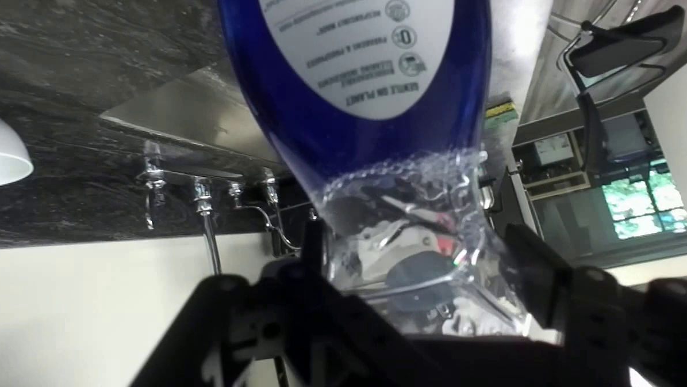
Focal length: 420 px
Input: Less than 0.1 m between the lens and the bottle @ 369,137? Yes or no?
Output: no
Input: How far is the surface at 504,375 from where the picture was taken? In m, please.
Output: 0.09 m
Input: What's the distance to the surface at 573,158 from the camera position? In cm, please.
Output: 598 cm
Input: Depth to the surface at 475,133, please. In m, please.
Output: 0.14 m
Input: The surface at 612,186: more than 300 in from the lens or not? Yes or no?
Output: no
